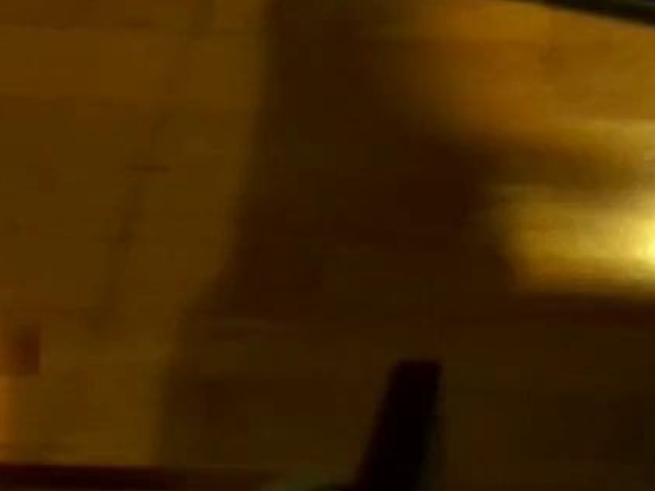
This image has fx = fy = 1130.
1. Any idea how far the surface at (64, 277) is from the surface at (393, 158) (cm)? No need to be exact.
25 cm
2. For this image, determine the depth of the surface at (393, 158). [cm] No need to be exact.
80 cm
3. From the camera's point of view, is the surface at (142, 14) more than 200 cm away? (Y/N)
N
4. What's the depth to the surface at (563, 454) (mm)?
788 mm
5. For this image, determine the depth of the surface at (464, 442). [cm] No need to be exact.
80 cm
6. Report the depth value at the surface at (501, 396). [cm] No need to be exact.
79 cm
